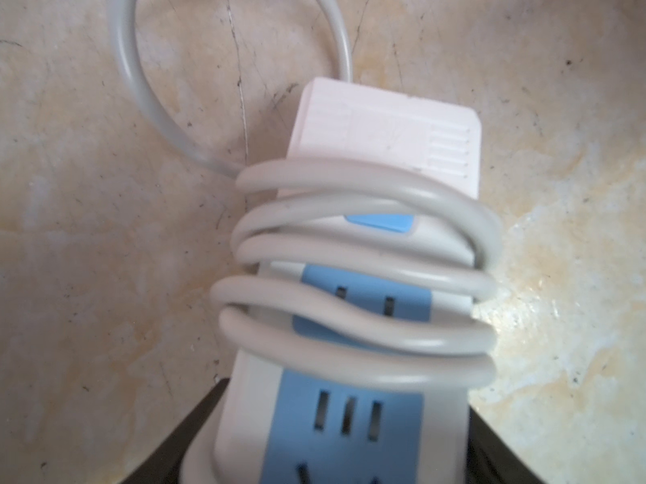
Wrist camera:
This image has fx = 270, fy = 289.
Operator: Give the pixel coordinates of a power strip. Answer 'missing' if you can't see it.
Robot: (384, 134)
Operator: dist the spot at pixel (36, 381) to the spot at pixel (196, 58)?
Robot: About 163 mm
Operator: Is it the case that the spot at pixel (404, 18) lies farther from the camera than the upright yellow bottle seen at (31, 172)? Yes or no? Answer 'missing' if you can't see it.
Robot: missing
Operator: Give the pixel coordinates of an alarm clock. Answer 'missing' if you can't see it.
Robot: missing
